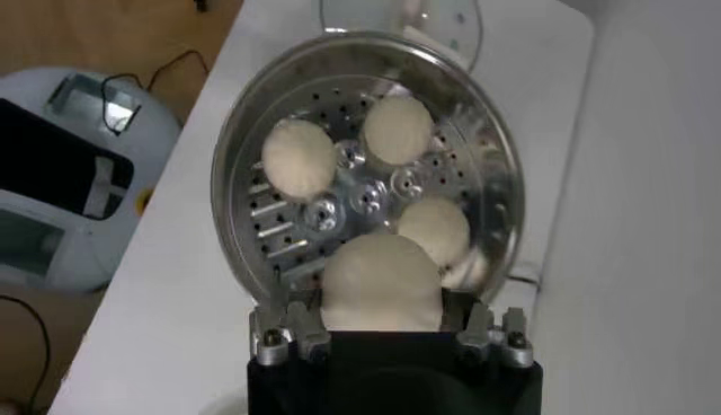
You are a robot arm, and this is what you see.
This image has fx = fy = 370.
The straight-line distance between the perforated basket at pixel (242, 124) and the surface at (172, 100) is 41.2 in.
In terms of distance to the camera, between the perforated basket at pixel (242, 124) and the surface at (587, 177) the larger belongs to the surface at (587, 177).
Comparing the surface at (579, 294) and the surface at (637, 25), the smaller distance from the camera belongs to the surface at (579, 294).
